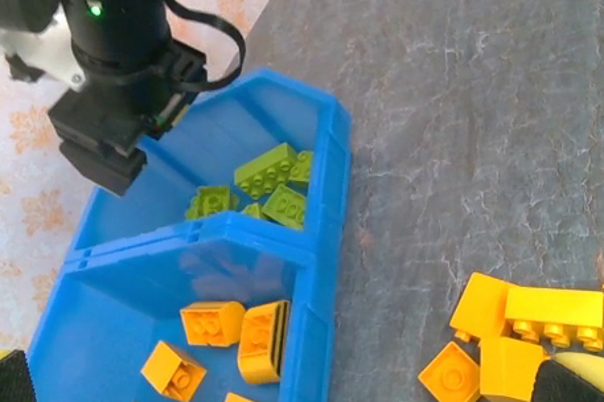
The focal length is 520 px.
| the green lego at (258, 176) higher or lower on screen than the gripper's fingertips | Higher |
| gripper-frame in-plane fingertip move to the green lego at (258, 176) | Left: 24 mm; down: 138 mm |
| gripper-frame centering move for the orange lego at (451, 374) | Right: 101 mm; down: 167 mm |
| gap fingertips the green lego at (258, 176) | 405 mm |
